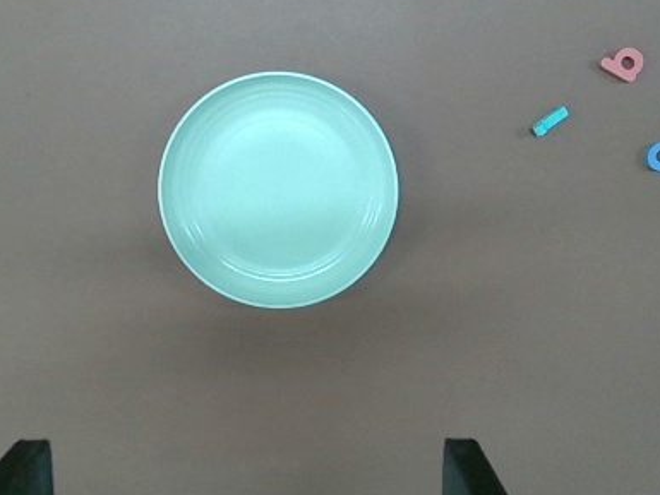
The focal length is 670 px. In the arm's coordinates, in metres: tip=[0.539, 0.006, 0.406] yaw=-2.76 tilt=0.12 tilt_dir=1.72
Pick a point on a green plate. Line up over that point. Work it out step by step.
Green plate: pixel (276, 187)
Spot straight below the gripper: (292, 178)
Offset right in the picture ~ -0.014 m
Offset up in the picture ~ -0.007 m
Picture right, in the arm's axes = (cos(yaw), sin(yaw)) = (cos(-2.76), sin(-2.76)) = (-0.928, -0.372)
Picture up, in the arm's axes = (-sin(yaw), cos(yaw)) = (0.372, -0.928)
Move = offset right * picture right + offset up * picture up = -0.014 * (-0.928, -0.372) + (-0.007) * (0.372, -0.928) = (0.010, 0.012) m
Target = tip + move = (0.539, 0.006) + (0.010, 0.012) = (0.549, 0.018) m
Length of the move = sqrt(0.010**2 + 0.012**2) = 0.016 m
Lined up before the move (within 0.02 m)? 0.016 < 0.02, so yes
